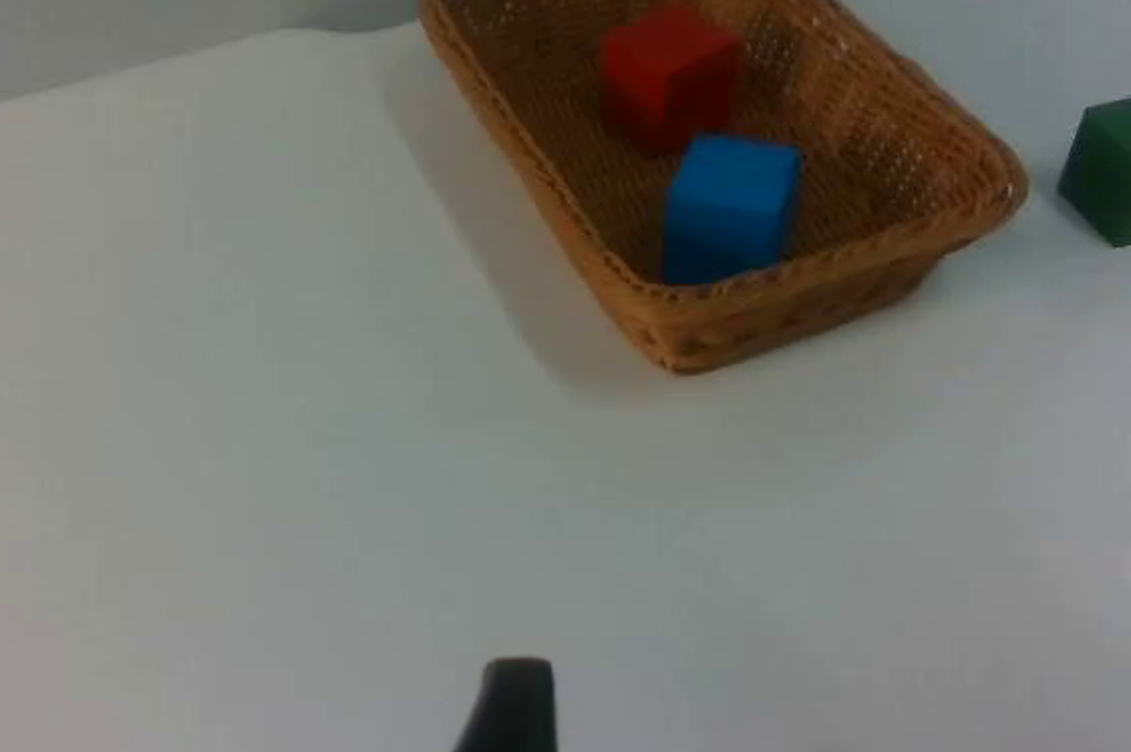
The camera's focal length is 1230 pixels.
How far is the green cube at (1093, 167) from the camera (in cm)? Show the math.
Actual span ≈ 5.8 cm
Opposite edges: (1093, 107), (1093, 230)
Apparent span = 230 − 107 = 123 px
Depth = focal length × actual span / apparent span = 1230 × 5.8 / 123 = 58.0 cm
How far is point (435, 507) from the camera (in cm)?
50.5
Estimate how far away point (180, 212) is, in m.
0.643
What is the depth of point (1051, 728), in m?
0.431
